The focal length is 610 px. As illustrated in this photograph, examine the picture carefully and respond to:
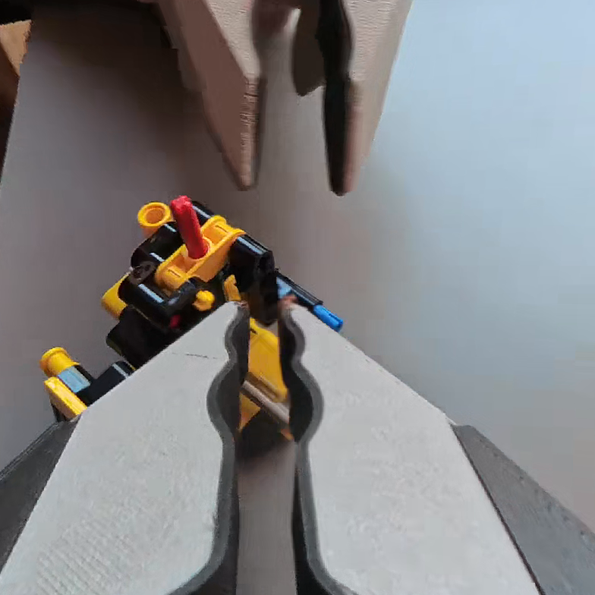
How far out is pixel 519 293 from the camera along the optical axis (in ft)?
0.640

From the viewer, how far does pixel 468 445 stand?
0.092 metres

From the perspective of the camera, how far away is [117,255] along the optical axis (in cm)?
21.8

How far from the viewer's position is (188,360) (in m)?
0.109

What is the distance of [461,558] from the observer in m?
0.072

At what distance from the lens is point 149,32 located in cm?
28.6
